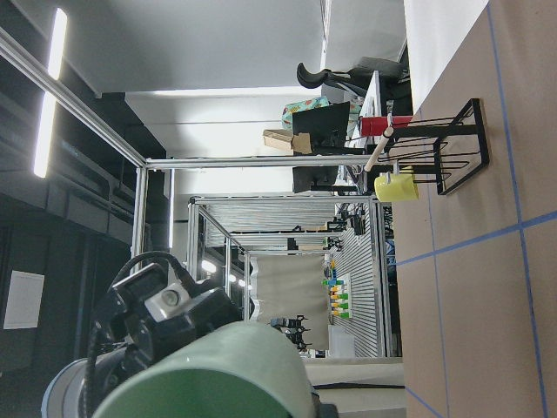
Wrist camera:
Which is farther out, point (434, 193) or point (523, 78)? point (434, 193)
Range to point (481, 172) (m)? 0.750
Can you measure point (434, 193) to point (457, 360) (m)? 0.391
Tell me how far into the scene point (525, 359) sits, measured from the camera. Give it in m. 0.617
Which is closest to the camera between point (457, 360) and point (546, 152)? point (546, 152)
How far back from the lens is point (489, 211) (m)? 0.722
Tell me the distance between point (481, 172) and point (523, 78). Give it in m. 0.196
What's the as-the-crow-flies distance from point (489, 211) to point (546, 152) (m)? 0.189
